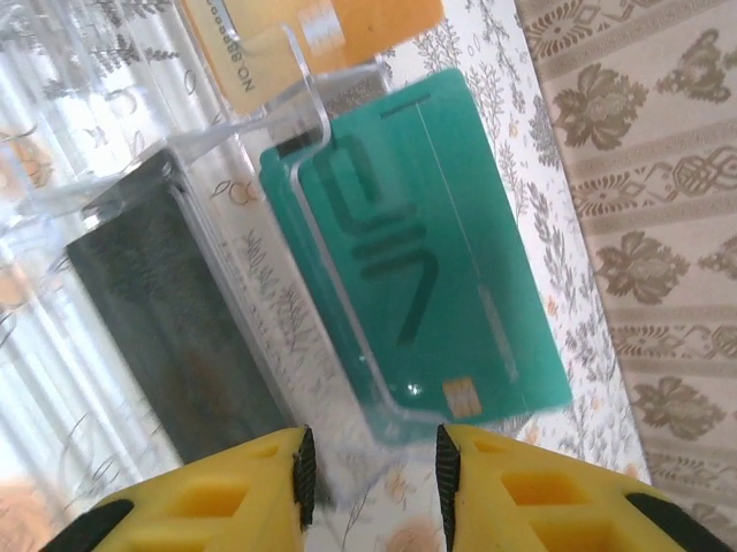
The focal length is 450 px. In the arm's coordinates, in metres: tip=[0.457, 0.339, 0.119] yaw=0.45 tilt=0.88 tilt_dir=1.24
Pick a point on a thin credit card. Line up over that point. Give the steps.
Thin credit card: pixel (405, 196)
Spot straight below the gripper: (204, 402)
Gap right in the image ≈ 0.010 m
Gap up in the image ≈ 0.056 m
Image right, in the arm's axes = (cos(yaw), sin(yaw)) = (cos(0.45), sin(0.45)) = (0.900, 0.435)
Image up, in the arm's axes = (-sin(yaw), cos(yaw)) = (-0.435, 0.900)
Move = gap right * image right + gap up * image up = 0.010 * (0.900, 0.435) + 0.056 * (-0.435, 0.900) = (-0.015, 0.055) m
Goal = tip + move = (0.457, 0.339) + (-0.015, 0.055) = (0.442, 0.394) m
Distance to move = sqrt((-0.015)^2 + 0.055^2) = 0.057 m
Lined up before moving (within 0.02 m)? 0.057 >= 0.02, so no
